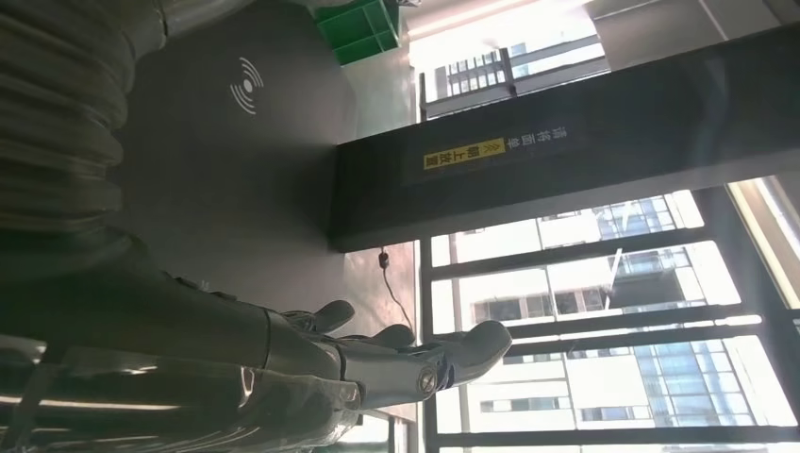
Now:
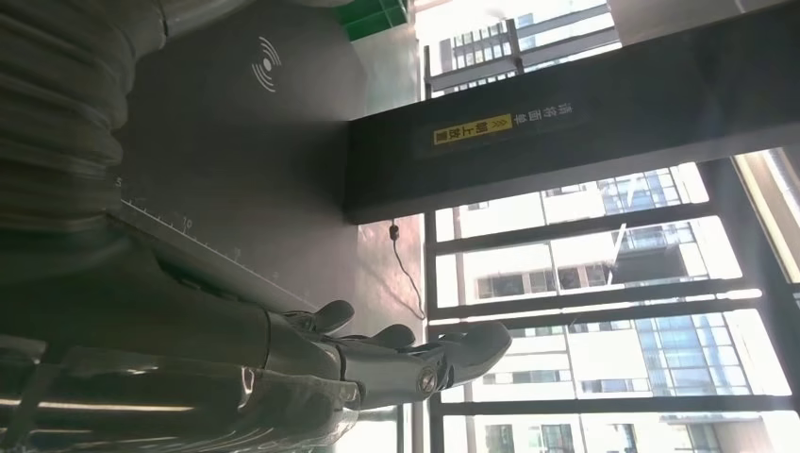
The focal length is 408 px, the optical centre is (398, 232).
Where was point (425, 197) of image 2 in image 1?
[416, 223]
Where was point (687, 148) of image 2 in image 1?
[686, 174]
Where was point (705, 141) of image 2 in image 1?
[703, 166]
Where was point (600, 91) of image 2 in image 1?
[594, 115]
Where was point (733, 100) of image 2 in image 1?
[731, 125]
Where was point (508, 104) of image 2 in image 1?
[501, 127]
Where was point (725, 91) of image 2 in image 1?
[723, 115]
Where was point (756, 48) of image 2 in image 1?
[751, 73]
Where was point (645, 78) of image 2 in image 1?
[640, 102]
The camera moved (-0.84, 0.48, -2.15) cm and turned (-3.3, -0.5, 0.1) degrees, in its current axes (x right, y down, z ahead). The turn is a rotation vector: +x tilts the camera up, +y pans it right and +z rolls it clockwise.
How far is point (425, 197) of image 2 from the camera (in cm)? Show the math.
Match in image 1: (416, 223)
Lens distortion: small
With the camera's turn undone = (416, 223) rotated by (3.3, 0.5, -0.1) degrees = (420, 199)
Disparity in x = 420 - 425 = -5 px, too small to triangulate
Depth by eye ~ 46.1 cm
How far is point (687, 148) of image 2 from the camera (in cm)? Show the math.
Match in image 1: (686, 174)
Lens distortion: small
With the camera's turn undone = (686, 174) rotated by (3.3, 0.5, -0.1) degrees = (694, 149)
Disparity in x = 694 - 687 = 7 px, too small to triangulate
Depth by eye ~ 38.0 cm
